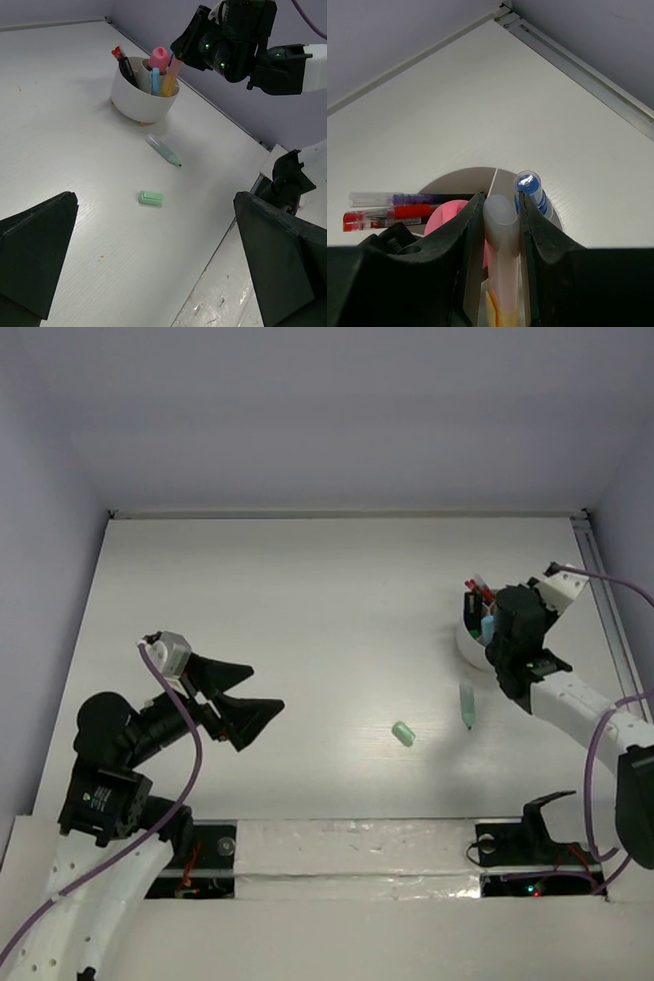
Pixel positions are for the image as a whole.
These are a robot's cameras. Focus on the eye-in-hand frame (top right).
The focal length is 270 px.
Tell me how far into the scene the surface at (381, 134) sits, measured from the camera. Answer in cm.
Roughly 41.7 centimeters.
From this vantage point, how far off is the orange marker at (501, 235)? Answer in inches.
Close to 5.0 inches.
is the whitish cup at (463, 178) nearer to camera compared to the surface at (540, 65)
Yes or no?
Yes.
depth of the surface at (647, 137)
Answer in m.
The depth is 0.331 meters.
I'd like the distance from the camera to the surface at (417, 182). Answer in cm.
Close to 36.4 centimeters.
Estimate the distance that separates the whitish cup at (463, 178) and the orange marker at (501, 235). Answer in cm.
Roughly 12.5 centimeters.
